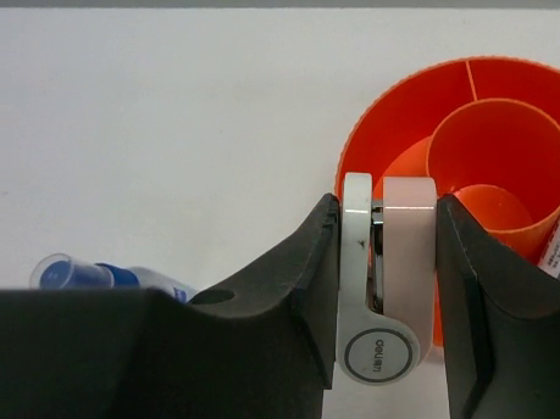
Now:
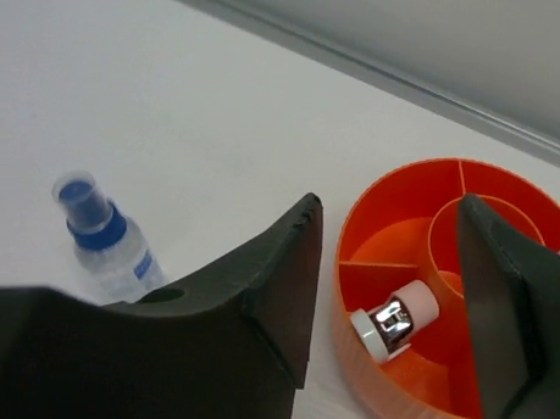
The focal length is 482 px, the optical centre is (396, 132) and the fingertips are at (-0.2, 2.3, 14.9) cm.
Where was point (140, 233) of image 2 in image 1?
[156, 274]
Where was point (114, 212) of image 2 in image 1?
[113, 273]
